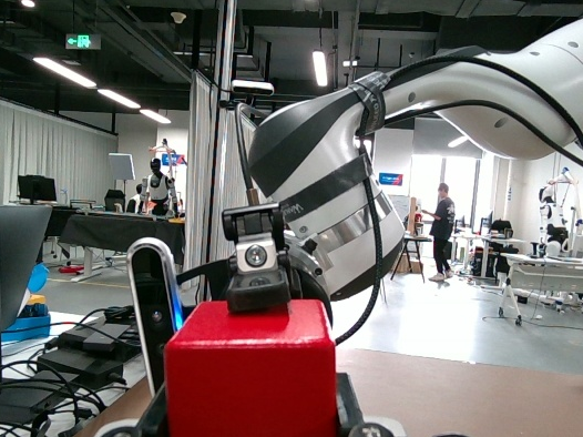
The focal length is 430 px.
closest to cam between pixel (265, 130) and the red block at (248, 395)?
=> red block at (248, 395)
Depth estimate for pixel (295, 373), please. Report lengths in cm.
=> 11.6
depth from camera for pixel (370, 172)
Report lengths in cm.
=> 39.7
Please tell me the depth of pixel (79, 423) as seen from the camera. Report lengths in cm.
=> 74.7
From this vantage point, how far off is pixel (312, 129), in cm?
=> 38.2
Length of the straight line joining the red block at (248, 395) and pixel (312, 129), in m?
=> 0.298
